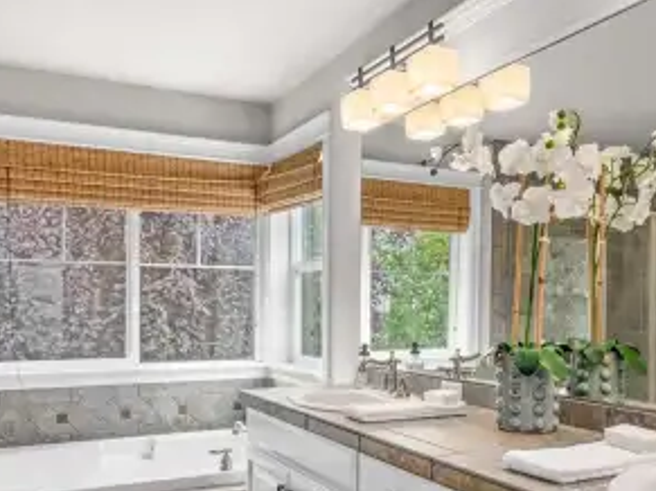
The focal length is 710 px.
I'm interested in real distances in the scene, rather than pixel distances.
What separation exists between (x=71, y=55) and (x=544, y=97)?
2194 mm

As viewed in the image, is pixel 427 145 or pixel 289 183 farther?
pixel 289 183

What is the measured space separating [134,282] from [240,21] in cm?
148

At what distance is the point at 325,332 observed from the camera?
317cm

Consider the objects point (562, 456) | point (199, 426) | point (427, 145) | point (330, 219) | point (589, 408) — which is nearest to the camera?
point (562, 456)

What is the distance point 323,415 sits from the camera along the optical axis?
6.89ft

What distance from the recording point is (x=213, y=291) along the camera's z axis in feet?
12.7

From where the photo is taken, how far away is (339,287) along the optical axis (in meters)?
3.05

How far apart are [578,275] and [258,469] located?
1340 mm

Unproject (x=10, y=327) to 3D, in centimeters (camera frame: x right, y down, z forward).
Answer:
(-153, 41, 344)

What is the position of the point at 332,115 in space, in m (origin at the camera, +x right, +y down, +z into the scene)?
(0.02, -0.55, 3.18)

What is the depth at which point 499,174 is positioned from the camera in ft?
7.34

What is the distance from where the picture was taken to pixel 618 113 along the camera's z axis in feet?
6.21

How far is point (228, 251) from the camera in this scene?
3.94 m

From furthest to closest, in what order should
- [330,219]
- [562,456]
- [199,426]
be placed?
[199,426], [330,219], [562,456]

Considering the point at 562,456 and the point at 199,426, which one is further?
the point at 199,426

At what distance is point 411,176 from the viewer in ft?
8.83

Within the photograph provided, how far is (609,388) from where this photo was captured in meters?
1.85

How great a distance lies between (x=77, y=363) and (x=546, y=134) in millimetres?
2538

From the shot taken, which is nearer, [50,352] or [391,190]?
[391,190]

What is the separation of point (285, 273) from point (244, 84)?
0.98 meters

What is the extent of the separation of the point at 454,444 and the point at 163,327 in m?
2.39

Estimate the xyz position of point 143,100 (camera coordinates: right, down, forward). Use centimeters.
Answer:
(-94, -72, 374)
